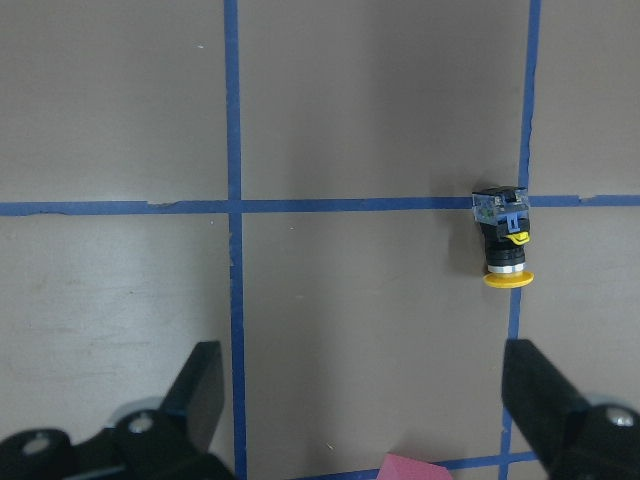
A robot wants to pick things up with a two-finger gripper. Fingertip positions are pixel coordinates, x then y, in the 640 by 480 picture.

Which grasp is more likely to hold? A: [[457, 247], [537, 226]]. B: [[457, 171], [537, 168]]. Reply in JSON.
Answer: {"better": "A", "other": "slips"}

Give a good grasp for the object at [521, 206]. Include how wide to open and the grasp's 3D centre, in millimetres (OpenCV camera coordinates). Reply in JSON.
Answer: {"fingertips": [[493, 289], [499, 180]], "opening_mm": 90, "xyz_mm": [137, -2, 382]}

